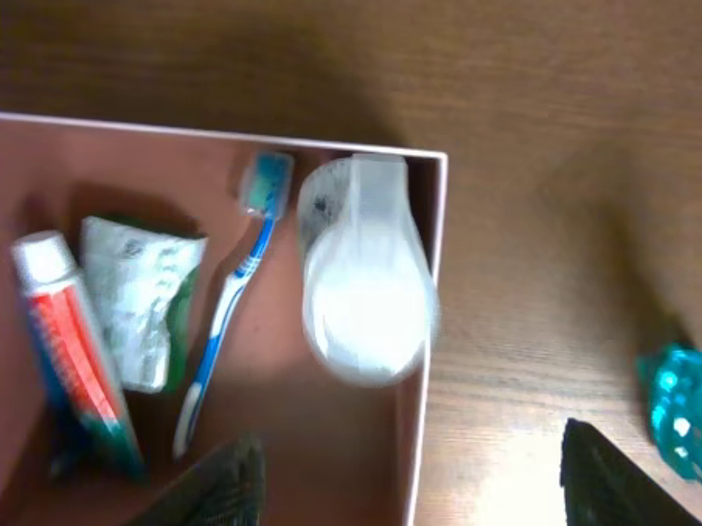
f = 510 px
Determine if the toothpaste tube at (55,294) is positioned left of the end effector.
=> yes
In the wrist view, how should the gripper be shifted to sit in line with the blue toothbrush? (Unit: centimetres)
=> 7.0 centimeters left and 0.0 centimeters up
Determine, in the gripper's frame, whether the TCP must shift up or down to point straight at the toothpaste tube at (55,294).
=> down
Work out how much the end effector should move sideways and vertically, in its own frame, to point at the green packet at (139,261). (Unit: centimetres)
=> 12.9 centimeters left and 2.9 centimeters down
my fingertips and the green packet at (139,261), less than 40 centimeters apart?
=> yes
